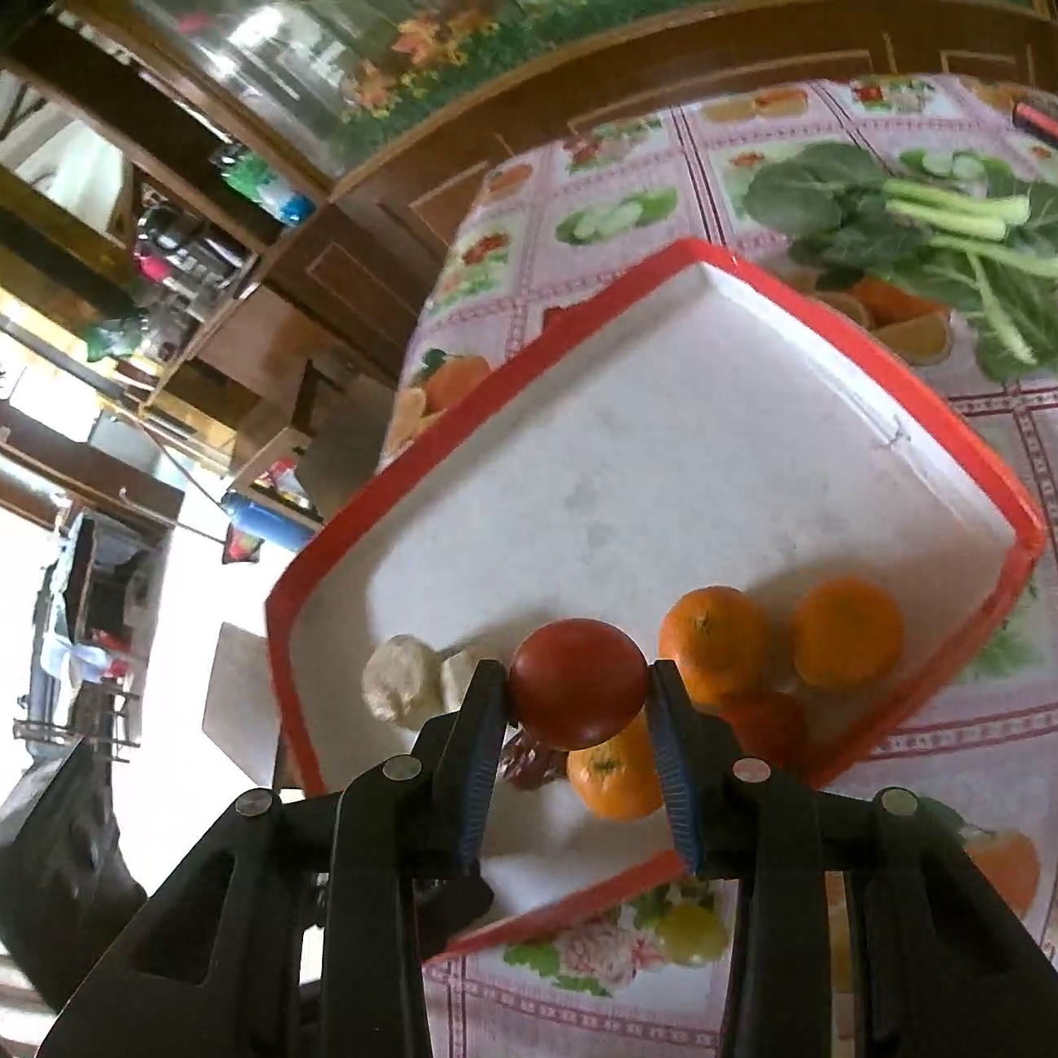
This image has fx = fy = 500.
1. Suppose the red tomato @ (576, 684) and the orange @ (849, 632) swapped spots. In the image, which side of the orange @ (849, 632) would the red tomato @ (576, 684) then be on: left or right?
right
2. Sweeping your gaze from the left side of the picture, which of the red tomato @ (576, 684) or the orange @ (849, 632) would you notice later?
the orange
